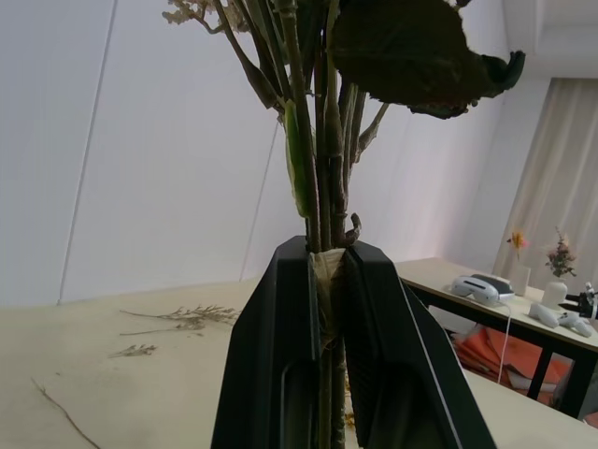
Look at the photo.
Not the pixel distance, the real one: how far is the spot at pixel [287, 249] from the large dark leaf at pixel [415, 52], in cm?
5.0
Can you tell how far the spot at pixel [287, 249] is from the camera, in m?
0.087
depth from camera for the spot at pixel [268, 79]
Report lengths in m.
0.094
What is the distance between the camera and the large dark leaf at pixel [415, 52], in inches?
3.0
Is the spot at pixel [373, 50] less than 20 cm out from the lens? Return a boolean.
True
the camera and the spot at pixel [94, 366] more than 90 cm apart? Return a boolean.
False
